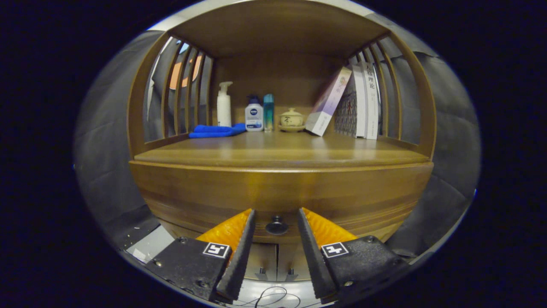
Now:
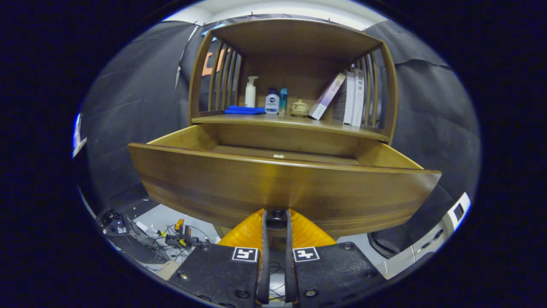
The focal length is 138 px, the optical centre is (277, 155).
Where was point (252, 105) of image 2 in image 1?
[227, 122]
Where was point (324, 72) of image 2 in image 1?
[318, 70]
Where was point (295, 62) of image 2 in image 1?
[279, 60]
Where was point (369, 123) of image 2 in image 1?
[391, 134]
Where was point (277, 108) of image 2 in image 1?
[261, 122]
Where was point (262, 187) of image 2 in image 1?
moved
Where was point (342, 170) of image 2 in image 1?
moved
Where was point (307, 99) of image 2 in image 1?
[301, 107]
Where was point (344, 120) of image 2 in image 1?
[357, 133]
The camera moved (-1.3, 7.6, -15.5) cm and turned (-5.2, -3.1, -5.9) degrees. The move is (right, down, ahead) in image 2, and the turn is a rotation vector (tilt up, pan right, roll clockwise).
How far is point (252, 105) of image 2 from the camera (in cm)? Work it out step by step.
Match in image 1: (227, 122)
Lens distortion: too large to triangulate
Depth ≈ 54.7 cm
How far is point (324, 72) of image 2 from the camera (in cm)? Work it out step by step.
Match in image 1: (318, 70)
Lens distortion: too large to triangulate
Depth ≈ 50.6 cm
